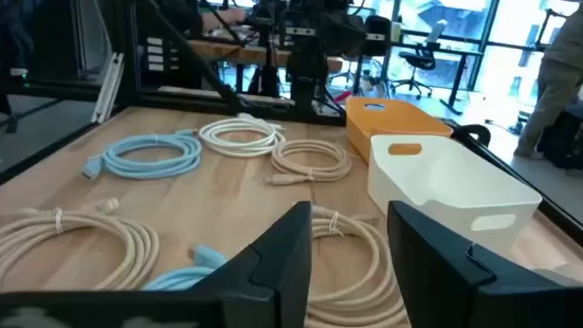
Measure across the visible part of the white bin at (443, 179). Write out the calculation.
Real size ~ 19.6 cm
Opposite edges: (370, 159), (530, 216)
Size in pixels = sqrt((530 - 370)**2 + (216 - 159)**2) = 170 px
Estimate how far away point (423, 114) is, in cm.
67.5
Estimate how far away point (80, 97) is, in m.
0.702
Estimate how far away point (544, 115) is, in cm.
300.0
